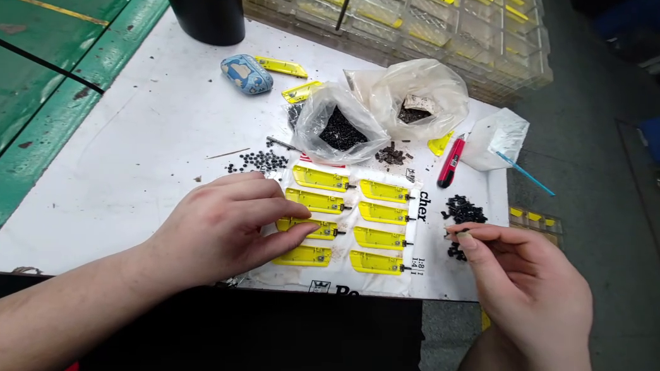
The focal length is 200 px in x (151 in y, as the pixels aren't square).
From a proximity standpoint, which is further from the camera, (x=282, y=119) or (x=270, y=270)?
(x=282, y=119)

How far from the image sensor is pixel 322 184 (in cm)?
26.1

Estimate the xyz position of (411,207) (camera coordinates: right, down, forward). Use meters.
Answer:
(0.120, 0.043, 0.298)

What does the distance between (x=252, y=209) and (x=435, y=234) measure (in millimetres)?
271

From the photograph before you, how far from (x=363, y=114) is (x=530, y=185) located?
219.9cm

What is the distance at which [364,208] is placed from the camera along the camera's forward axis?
10.62 inches

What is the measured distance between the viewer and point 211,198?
140 millimetres

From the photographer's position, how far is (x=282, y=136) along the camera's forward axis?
0.849 ft

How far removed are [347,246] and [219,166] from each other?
20.1 cm

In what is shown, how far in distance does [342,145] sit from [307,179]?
0.270ft

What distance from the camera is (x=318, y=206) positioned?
0.253m

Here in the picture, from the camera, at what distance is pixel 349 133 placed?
0.943 feet

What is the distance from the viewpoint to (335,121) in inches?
11.07

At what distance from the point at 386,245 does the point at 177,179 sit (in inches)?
10.78

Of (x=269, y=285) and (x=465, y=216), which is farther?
(x=465, y=216)

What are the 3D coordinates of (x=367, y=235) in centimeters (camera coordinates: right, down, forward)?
(4.9, 8.6, 26.3)

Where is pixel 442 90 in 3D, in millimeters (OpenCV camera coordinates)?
(180, -203, 320)

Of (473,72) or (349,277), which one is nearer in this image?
(349,277)

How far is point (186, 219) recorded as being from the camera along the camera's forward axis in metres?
0.135

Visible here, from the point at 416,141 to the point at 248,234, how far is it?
306mm

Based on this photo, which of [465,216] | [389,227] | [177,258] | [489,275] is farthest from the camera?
[465,216]

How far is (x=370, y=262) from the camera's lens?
0.839 feet

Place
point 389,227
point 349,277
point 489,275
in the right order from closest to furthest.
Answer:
point 489,275
point 349,277
point 389,227
